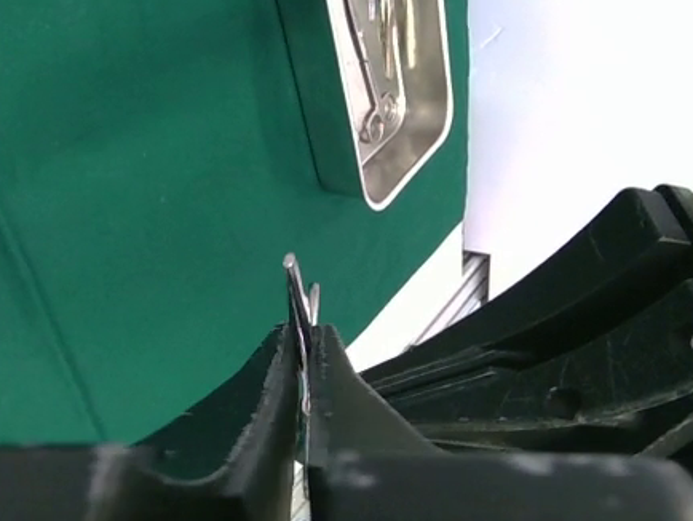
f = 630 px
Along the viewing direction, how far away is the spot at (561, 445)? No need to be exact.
I'd estimate 0.17m.

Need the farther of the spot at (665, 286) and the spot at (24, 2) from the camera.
The spot at (24, 2) is further.

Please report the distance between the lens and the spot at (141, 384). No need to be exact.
Roughly 0.36m from the viewpoint.

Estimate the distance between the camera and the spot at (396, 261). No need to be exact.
About 0.62m from the camera.

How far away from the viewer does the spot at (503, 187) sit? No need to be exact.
Maybe 0.80m.

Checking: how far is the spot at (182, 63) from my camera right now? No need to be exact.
Roughly 0.34m from the viewpoint.

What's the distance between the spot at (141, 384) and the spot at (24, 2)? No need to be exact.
approx 0.21m

